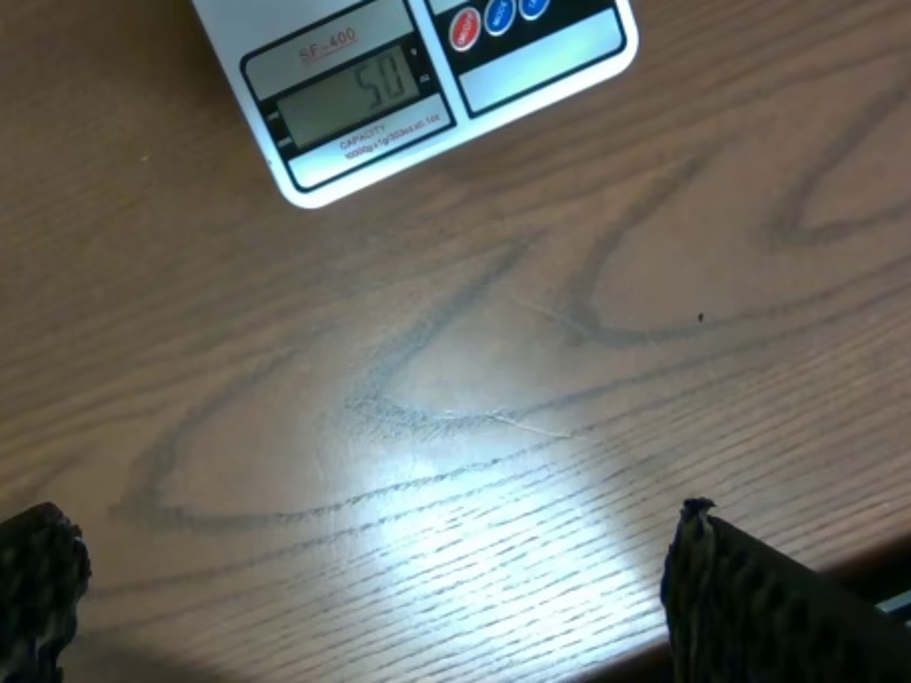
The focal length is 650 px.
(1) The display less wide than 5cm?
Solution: yes
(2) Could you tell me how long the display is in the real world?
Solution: The longest side of the display is approximately 5cm.
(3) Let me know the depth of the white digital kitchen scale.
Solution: The photo places the white digital kitchen scale at a depth of 25cm.
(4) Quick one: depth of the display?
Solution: The range from the camera to the display is 25cm.
